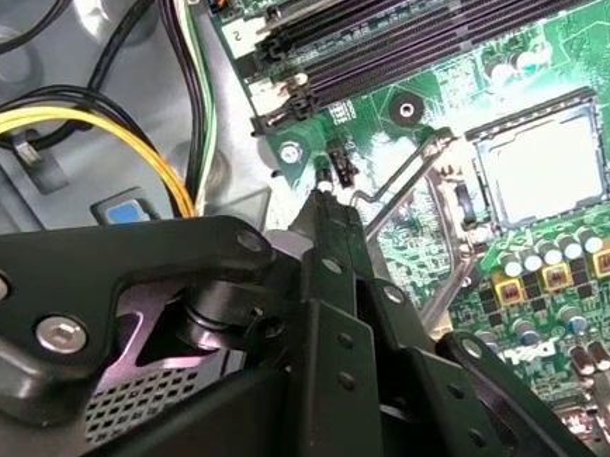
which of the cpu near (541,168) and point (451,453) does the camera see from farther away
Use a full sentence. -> Of the cpu near (541,168) and point (451,453), the one sitting further away is the cpu near (541,168).
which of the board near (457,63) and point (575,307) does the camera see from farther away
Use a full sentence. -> Of the board near (457,63) and point (575,307), the one sitting further away is point (575,307).
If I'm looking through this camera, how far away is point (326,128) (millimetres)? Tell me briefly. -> The range from the camera to point (326,128) is 202 millimetres.
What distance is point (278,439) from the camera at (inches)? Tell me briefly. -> Along the camera's viewing axis, point (278,439) is 2.9 inches out.
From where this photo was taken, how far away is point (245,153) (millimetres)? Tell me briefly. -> Point (245,153) sits 217 millimetres from the camera.
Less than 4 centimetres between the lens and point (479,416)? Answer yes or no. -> no
